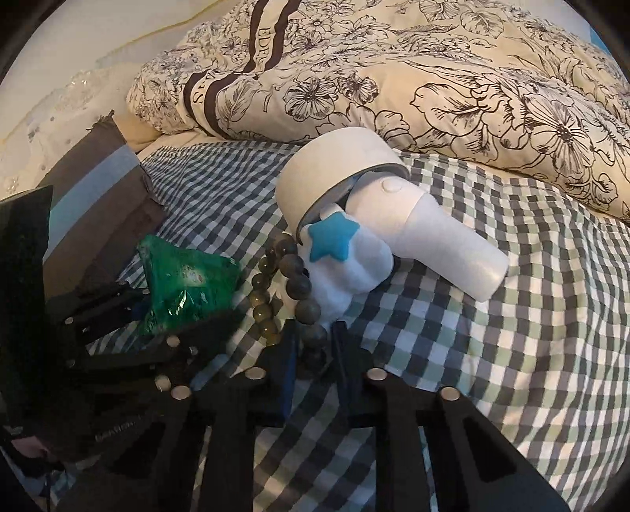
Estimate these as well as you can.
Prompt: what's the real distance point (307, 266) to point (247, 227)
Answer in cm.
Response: Around 10.3 cm.

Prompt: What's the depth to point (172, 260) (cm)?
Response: Around 12.8 cm.

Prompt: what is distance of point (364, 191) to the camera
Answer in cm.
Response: Around 11.2 cm.

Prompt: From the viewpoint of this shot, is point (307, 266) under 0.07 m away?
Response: No.

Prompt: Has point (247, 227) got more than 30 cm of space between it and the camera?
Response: No.

